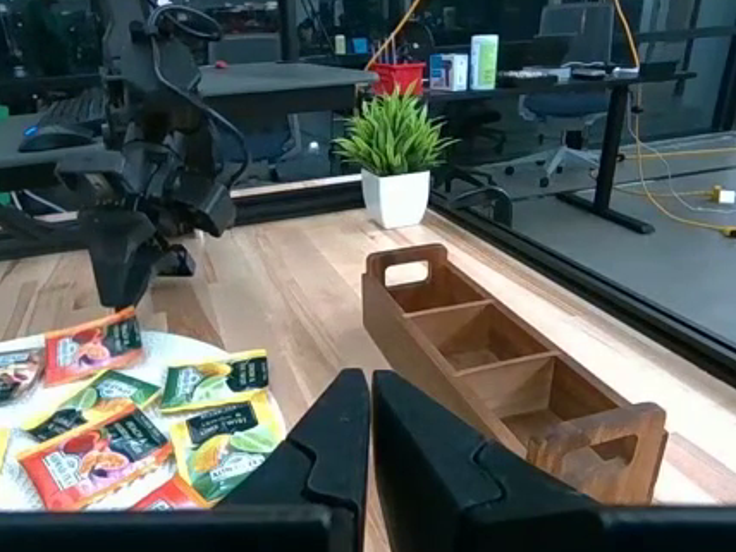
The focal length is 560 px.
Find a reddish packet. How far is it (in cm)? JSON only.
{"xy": [97, 346], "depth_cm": 45.4}
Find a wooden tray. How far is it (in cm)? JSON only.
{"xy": [456, 343], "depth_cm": 40.7}
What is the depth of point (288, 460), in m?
0.07
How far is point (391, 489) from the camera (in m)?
0.09
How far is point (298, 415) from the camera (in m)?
0.37
